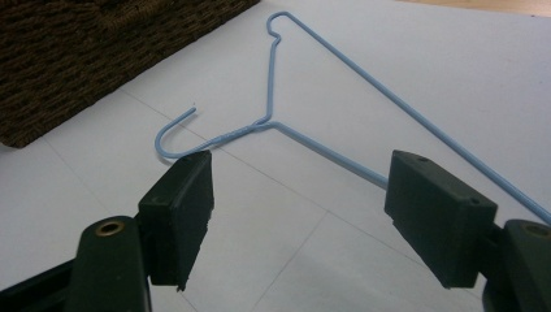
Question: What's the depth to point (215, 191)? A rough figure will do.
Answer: 8 in

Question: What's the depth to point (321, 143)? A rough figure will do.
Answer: 9 in

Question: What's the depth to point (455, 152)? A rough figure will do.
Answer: 8 in

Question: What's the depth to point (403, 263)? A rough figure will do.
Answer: 6 in

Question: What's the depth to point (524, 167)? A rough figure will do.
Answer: 7 in

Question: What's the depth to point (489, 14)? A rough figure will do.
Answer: 12 in

